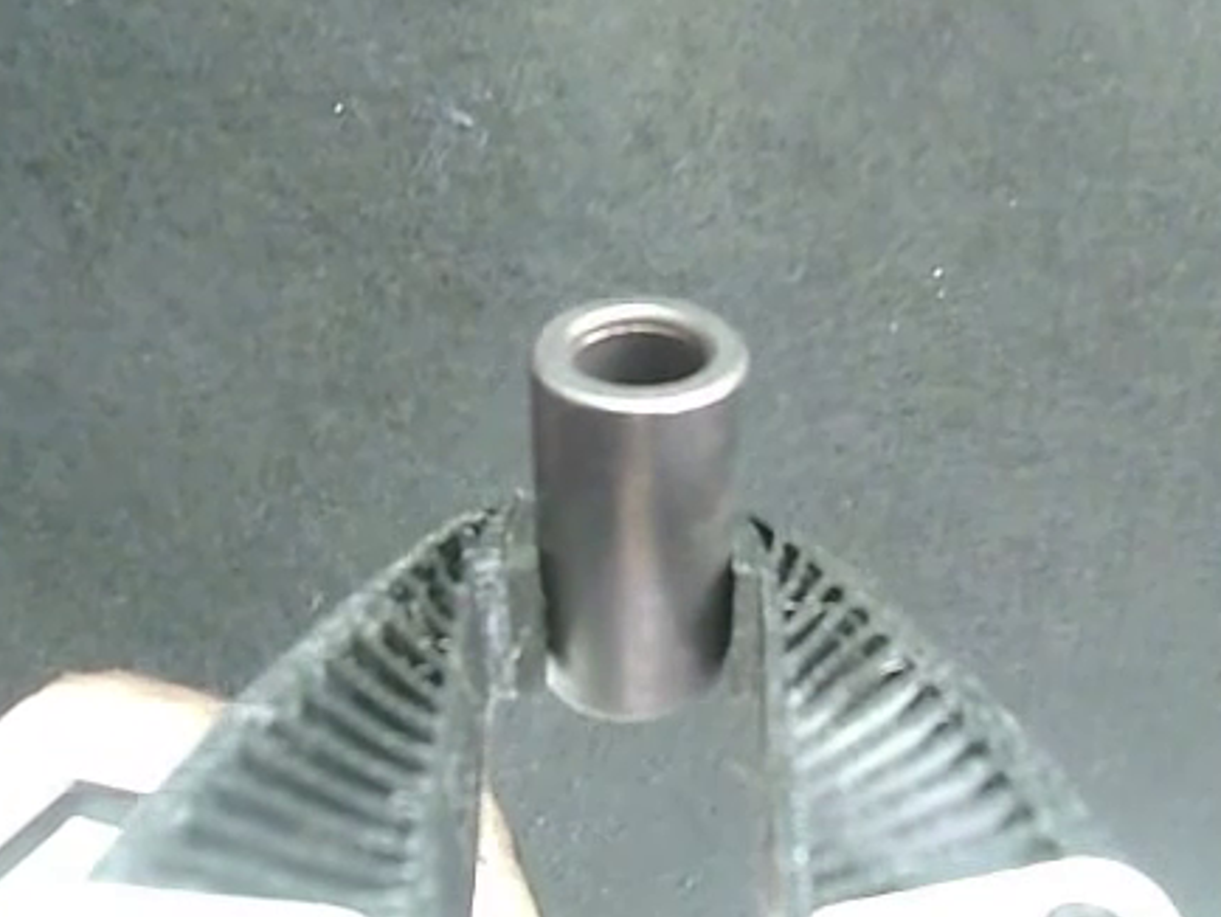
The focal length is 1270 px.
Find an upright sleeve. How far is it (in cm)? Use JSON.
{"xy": [637, 496], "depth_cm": 11.4}
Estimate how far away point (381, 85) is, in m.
0.217
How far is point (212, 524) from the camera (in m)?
0.212
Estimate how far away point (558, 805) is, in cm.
22.4
